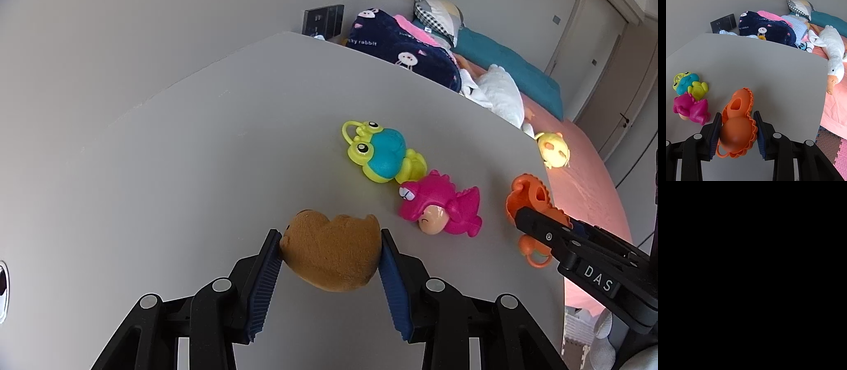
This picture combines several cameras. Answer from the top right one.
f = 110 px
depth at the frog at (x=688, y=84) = 6.8 inches
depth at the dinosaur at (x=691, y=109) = 5.3 inches
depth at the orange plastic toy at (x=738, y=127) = 3.6 inches
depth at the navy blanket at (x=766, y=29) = 17.8 inches
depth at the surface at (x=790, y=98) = 7.1 inches
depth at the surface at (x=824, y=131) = 32.4 inches
